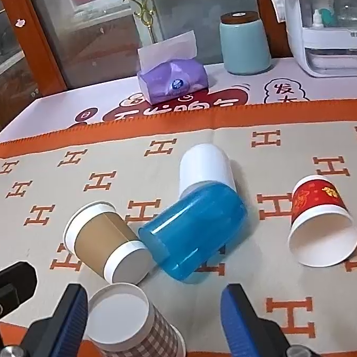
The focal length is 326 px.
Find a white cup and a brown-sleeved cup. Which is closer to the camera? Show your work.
White cup: pixel (205, 165), depth ≈ 38.1 cm
Brown-sleeved cup: pixel (107, 237), depth ≈ 33.2 cm
Depths: 33.2 < 38.1
Closer: brown-sleeved cup
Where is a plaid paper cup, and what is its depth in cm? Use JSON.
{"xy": [139, 338], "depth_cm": 21.6}
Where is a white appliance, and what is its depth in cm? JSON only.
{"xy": [349, 16], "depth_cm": 49.0}
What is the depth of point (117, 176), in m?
0.513
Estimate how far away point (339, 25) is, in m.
0.502
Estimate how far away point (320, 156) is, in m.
0.419
